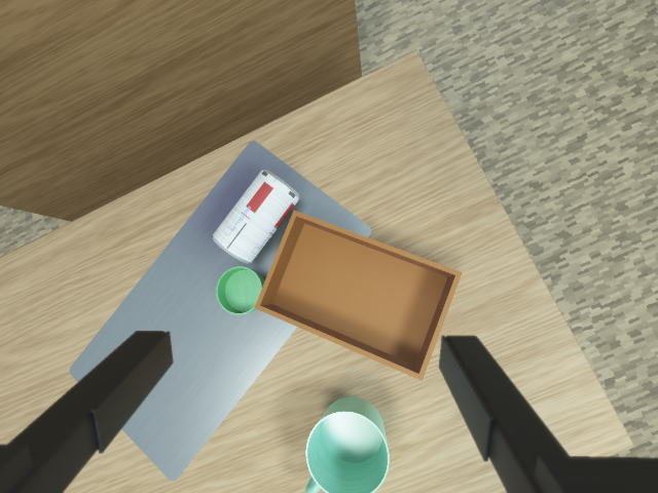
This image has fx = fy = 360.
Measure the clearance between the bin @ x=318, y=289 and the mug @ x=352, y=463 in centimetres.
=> 6.0
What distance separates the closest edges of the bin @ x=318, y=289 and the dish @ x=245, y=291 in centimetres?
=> 0.5
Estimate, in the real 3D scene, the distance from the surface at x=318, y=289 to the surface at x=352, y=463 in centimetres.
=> 23.5
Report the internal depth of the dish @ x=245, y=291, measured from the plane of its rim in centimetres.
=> 2.2
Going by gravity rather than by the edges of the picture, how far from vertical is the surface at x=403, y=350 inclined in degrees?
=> 90
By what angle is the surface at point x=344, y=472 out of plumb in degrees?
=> 4
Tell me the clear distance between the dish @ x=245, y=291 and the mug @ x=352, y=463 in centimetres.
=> 16.5
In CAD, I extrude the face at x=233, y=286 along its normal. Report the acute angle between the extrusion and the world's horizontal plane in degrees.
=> 90
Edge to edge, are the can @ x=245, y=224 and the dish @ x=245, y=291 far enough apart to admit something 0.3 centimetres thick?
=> yes
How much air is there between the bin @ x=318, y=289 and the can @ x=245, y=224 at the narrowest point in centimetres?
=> 1.2
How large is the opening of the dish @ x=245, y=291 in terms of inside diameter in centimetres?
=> 6.4
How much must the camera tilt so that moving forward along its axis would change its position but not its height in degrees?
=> 79
